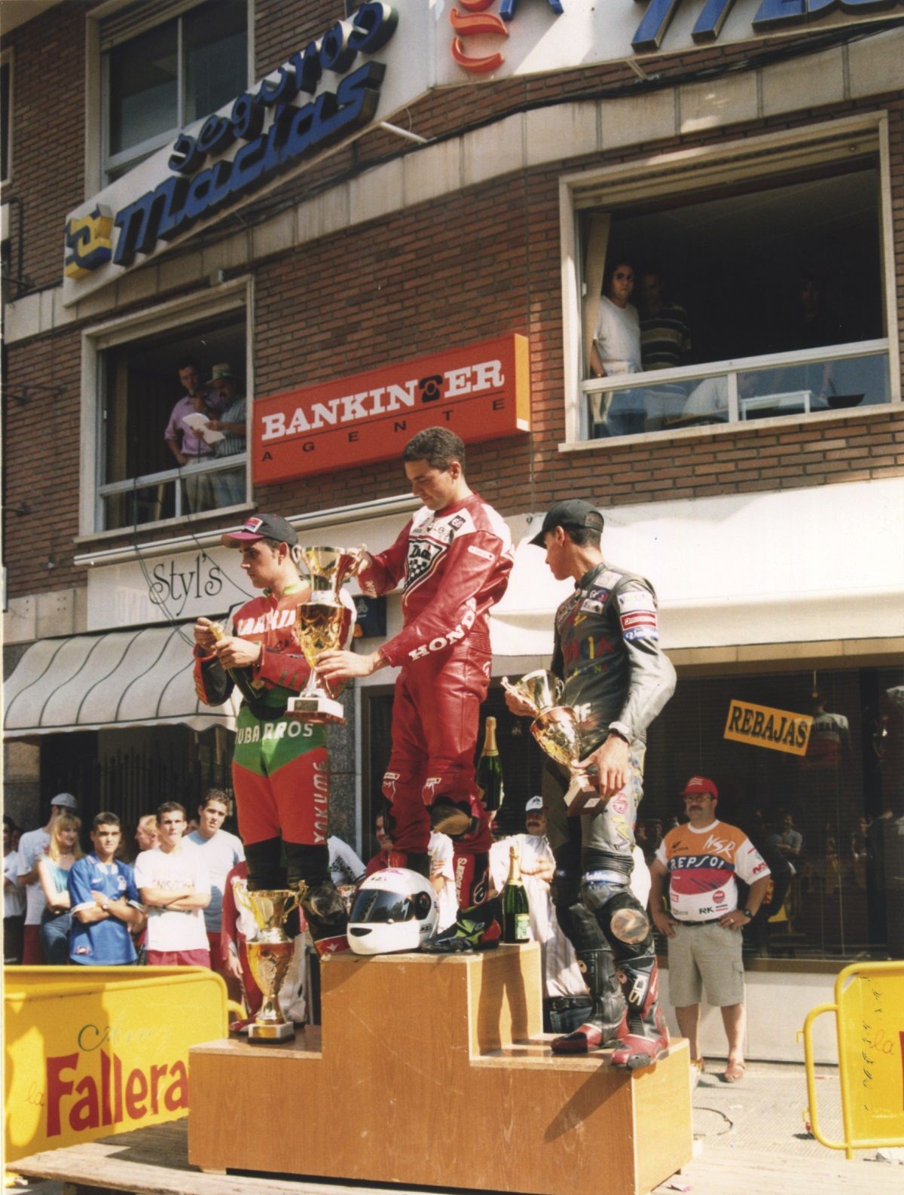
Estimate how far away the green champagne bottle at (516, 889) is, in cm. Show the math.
Edge pixels: (513, 846), (517, 944)
Actual size ≈ 39.9 cm
Apparent size = √((517 - 513)² + (944 - 846)²) = 98 px
Focal length ≈ 1430 px
Depth = focal length · actual size / apparent size = 1430 · 39.9 / 98 = 582.2 cm
